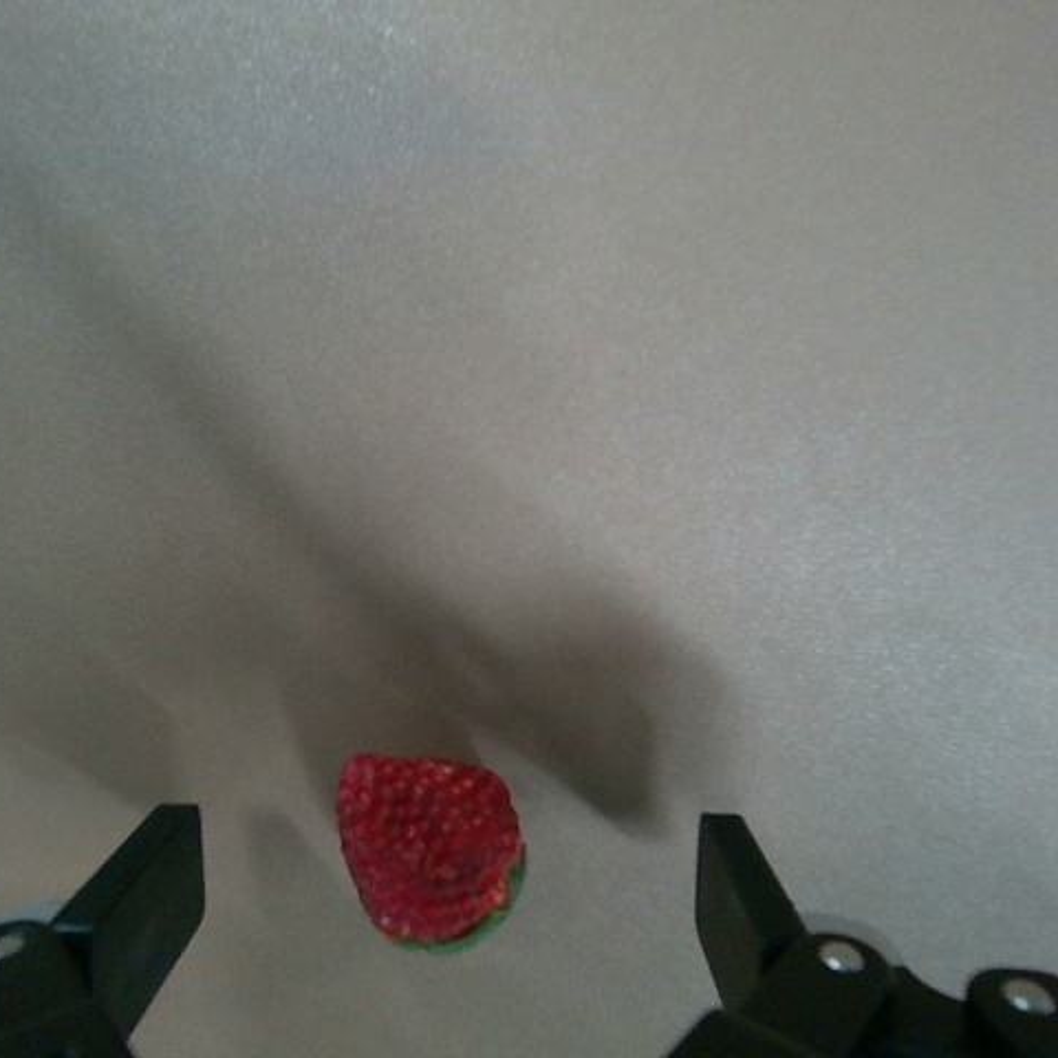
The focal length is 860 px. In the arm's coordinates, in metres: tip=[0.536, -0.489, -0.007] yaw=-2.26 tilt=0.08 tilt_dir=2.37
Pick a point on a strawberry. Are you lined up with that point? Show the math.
Strawberry: at (433, 838)
Going straight down, the gripper lands at: (451, 861)
Offset right in the picture ~ -0.001 m
Offset up in the picture ~ 0.016 m
Picture right, in the arm's axes = (cos(yaw), sin(yaw)) = (cos(-2.26), sin(-2.26)) = (-0.636, -0.772)
Picture up, in the arm's axes = (-sin(yaw), cos(yaw)) = (0.772, -0.636)
Move = offset right * picture right + offset up * picture up = -0.001 * (-0.636, -0.772) + 0.016 * (0.772, -0.636) = (0.013, -0.009) m
Target = tip + move = (0.536, -0.489) + (0.013, -0.009) = (0.549, -0.498) m
Distance to move = sqrt(0.013**2 + (-0.009)**2) = 0.016 m
Lined up (within 0.02 m)? 0.016 < 0.02, so yes
